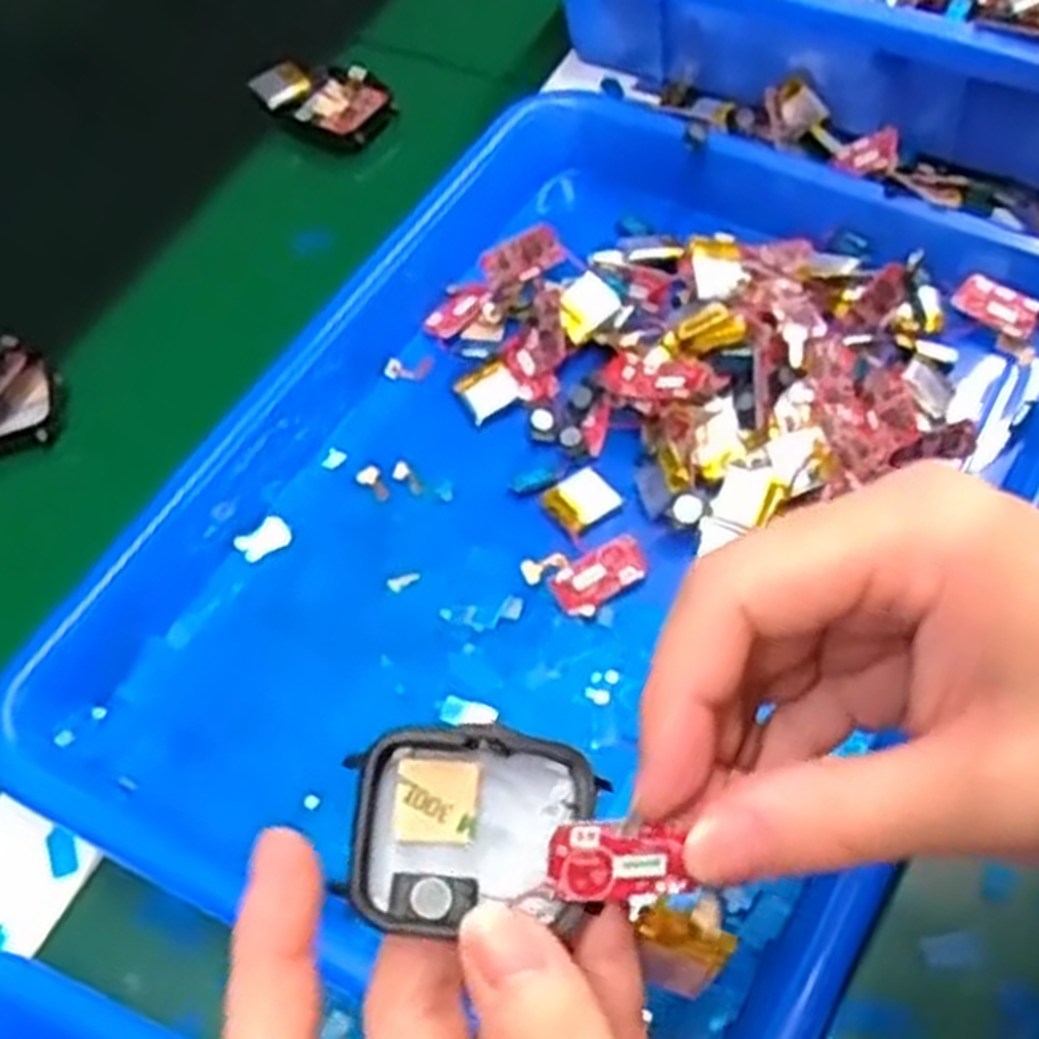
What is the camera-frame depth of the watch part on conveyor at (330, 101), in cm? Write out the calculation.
Edge pixels: (268, 68), (378, 135)
True span parallel to the image plane ≈ 5.6 cm
Apparent span = sqrt((378 - 268)^2 + (135 - 68)^2) = 129 px
Focal length ≈ 1270 px
Distance from the camera = focal length * true span / apparent span = 1270 * 5.6 / 129 = 55.1 cm
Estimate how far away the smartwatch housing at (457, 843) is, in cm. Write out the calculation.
Edge pixels: (353, 816), (595, 816)
True span parallel to the image plane ≈ 4.5 cm
Apparent span = 595 - 353 = 242 px
Distance from the camera = focal length * true span / apparent span = 1270 * 4.5 / 242 = 23.6 cm
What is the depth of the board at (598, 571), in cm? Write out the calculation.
Edge pixels: (557, 604), (643, 553)
True span parallel to the image plane ≈ 3.2 cm
Apparent span = sqrt((643 - 557)^2 + (604 - 553)^2) = 100 px
Distance from the camera = focal length * true span / apparent span = 1270 * 3.2 / 100 = 40.6 cm
